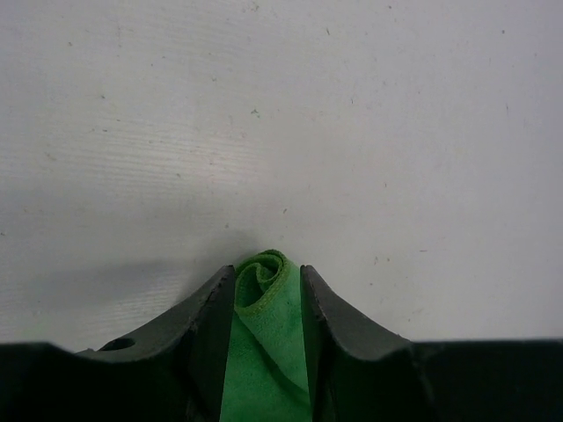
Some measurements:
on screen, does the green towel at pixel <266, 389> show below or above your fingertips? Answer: Below
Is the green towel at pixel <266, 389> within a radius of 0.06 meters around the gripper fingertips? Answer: No
